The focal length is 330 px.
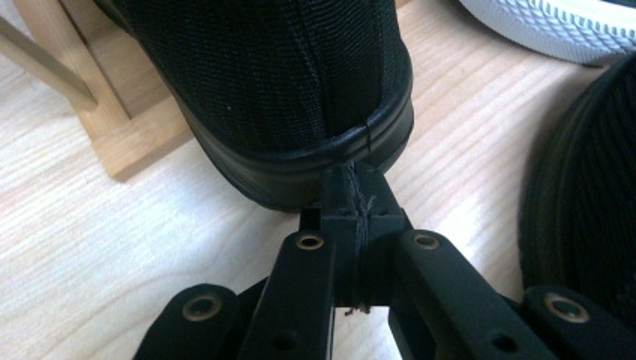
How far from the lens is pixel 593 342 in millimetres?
49

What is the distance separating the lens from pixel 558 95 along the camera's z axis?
164 millimetres

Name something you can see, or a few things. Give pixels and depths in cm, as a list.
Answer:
- rack leg [96,96]: 15.8 cm

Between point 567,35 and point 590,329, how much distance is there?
0.501 feet

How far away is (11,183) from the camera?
0.16 meters

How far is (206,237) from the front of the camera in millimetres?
147

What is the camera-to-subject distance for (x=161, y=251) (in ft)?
0.48

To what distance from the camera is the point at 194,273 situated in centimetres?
14.3

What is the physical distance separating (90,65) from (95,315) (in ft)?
0.40

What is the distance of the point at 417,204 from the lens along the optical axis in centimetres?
15.0

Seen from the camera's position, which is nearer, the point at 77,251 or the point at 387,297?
the point at 387,297

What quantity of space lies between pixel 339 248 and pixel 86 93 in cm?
14.7

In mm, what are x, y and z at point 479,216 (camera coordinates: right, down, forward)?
(73, 17, 148)

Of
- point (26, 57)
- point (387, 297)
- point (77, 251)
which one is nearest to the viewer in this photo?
point (387, 297)

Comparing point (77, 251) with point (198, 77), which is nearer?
point (198, 77)

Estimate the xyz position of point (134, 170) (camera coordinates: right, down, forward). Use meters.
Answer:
(-0.087, -0.005, 0.153)

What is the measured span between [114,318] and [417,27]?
20.4 centimetres

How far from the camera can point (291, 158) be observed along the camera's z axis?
97mm
